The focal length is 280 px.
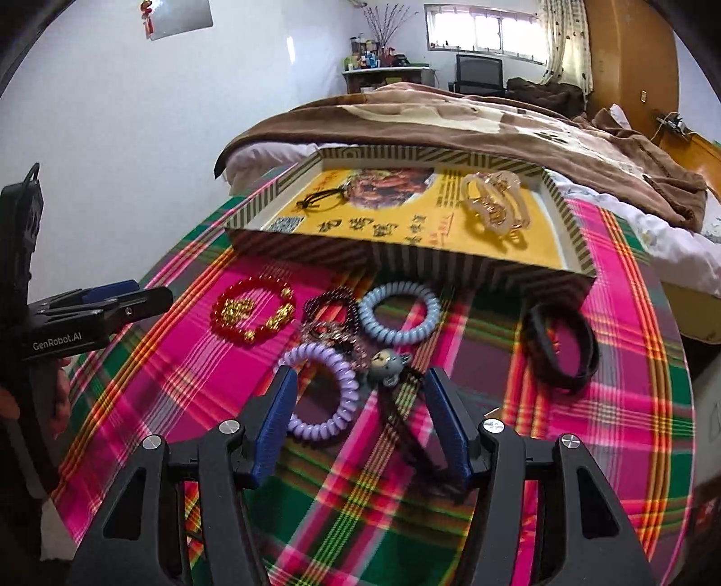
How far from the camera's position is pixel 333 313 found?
0.648 feet

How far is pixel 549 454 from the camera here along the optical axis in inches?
2.46

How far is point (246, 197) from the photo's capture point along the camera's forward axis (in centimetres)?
37.0

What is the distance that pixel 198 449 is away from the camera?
6.2cm

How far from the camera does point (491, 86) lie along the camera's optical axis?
1655 millimetres

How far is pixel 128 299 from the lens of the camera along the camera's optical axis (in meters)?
0.128

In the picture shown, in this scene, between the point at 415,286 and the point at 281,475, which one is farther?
the point at 415,286

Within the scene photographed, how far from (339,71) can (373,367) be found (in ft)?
8.702

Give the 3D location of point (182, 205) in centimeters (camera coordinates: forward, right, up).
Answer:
(114.8, -90.1, 49.8)

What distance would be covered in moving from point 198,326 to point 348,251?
139 mm

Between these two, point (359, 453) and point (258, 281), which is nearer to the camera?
point (359, 453)

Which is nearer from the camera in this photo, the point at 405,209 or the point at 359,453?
the point at 359,453

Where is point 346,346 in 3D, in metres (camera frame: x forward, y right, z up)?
(0.162, -0.007, -0.026)

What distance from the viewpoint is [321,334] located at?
167 millimetres

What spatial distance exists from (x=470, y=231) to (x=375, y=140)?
485mm

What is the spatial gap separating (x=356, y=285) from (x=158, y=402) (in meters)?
0.180

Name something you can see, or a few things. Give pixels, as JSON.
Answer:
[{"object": "purple coil hair tie", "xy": [321, 391]}]

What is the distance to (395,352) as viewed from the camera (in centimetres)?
17.0
